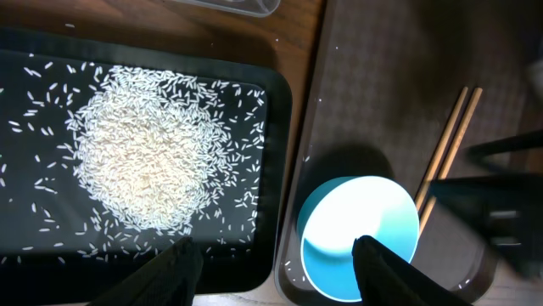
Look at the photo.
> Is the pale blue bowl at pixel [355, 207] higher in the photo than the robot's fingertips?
yes
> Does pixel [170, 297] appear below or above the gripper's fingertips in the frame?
below
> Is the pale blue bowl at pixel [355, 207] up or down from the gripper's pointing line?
down
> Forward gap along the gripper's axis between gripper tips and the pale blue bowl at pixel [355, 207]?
16.2 cm
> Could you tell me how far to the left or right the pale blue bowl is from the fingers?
8.5 cm right
